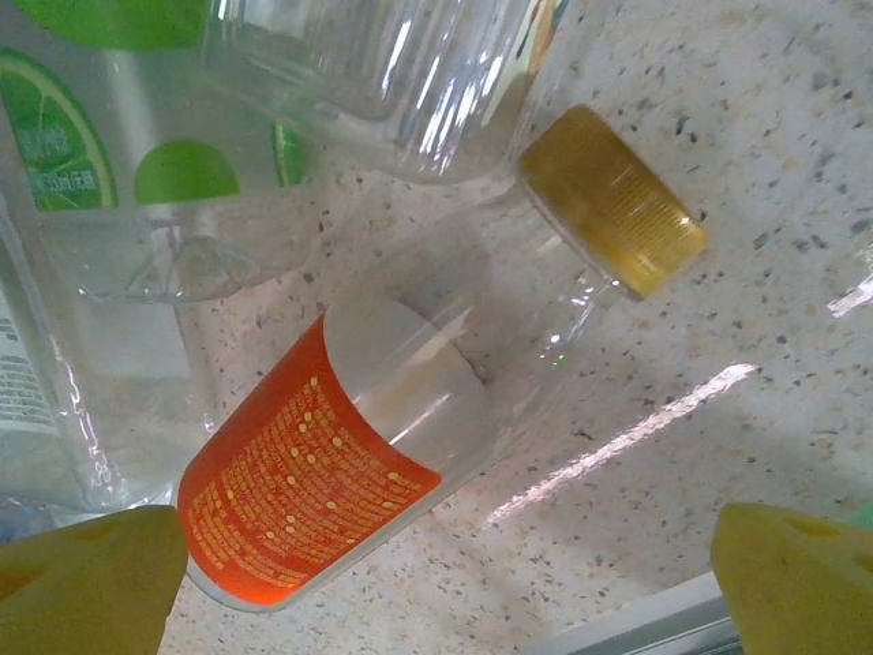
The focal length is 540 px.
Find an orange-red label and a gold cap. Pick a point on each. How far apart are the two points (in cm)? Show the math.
Orange-red label: pixel (295, 481), depth ≈ 12.4 cm
Gold cap: pixel (589, 178), depth ≈ 9.5 cm
Gap across the image ≈ 8.6 cm
Depth gap = 12.4 − 9.5 = 2.9 cm
Straight-line distance = √(gap across the image² + depth gap²) = √(8.6² + 2.9²) = 9.1 cm
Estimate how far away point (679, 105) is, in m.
0.123
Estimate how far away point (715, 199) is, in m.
0.128
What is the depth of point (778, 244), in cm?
12.6
